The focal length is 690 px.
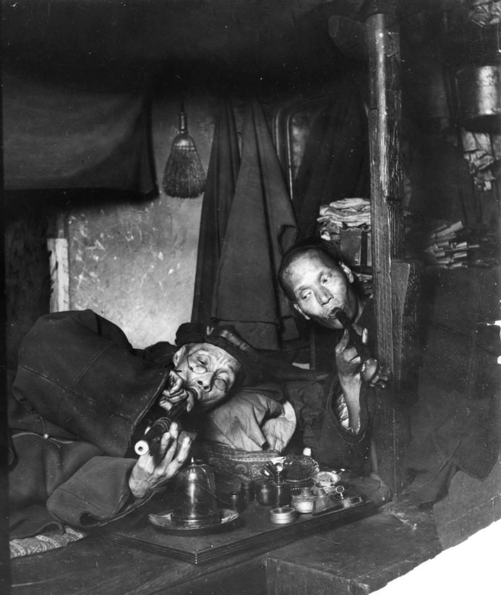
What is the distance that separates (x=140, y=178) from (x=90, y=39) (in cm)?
95

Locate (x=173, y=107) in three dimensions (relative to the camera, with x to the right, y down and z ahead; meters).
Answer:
(-0.57, -1.41, 5.14)

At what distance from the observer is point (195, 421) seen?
12.9 feet

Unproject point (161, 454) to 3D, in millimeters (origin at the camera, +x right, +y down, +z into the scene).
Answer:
(-379, 671, 2959)

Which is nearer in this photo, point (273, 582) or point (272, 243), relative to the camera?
point (273, 582)

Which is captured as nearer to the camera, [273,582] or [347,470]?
[273,582]

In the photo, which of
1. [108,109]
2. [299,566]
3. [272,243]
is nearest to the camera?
[299,566]

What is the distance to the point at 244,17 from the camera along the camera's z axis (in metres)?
3.96

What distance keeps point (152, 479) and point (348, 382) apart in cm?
114

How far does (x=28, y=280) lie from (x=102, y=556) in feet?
7.35

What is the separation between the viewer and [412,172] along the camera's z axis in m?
4.46

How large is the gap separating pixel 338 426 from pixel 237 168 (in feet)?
7.17

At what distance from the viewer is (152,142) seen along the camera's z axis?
5.02m

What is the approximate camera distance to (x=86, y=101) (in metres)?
3.83

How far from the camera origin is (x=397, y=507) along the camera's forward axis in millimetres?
3312

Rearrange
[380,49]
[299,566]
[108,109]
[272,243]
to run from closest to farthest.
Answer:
[299,566]
[380,49]
[108,109]
[272,243]

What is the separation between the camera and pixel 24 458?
3.21m

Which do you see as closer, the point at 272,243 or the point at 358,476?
the point at 358,476

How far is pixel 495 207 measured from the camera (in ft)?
14.3

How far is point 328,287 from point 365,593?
1.87 metres

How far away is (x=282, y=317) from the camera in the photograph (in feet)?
15.1

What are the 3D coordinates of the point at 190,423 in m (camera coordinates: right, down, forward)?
(-0.34, 0.72, 3.93)

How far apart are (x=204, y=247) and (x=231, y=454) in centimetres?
162
